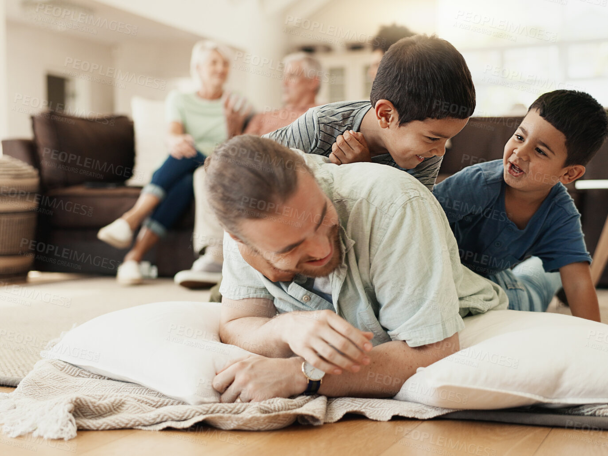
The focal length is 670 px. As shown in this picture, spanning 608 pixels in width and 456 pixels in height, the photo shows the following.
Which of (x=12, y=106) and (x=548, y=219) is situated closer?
(x=548, y=219)

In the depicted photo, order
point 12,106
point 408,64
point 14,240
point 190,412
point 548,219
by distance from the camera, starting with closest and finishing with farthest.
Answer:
point 190,412, point 408,64, point 548,219, point 14,240, point 12,106

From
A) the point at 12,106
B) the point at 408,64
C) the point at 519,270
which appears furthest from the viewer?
the point at 12,106

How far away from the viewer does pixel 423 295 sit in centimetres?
110

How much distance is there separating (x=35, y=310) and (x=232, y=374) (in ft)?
4.79

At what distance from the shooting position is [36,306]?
2.42 m

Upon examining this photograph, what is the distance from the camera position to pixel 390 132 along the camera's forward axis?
1.36m

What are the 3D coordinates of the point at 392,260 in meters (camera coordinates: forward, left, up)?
(1.09, -0.14, -0.05)

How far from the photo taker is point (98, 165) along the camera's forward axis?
3694 millimetres

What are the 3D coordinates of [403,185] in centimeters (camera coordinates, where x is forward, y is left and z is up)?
(112, -16, 7)

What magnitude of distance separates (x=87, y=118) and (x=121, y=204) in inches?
29.3

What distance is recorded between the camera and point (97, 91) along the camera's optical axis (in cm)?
844

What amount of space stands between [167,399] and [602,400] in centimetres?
72

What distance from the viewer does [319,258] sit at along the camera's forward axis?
41.0 inches

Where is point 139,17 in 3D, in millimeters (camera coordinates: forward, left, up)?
(6612, 1623, 2078)

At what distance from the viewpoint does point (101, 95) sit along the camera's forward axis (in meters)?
8.49

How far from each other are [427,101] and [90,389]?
2.70 ft

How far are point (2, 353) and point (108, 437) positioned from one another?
71cm

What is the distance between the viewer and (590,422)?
3.50ft

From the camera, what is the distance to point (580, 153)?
1549 mm

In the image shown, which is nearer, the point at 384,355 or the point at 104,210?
the point at 384,355

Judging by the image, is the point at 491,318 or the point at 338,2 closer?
the point at 491,318

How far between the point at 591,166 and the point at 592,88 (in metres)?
5.16
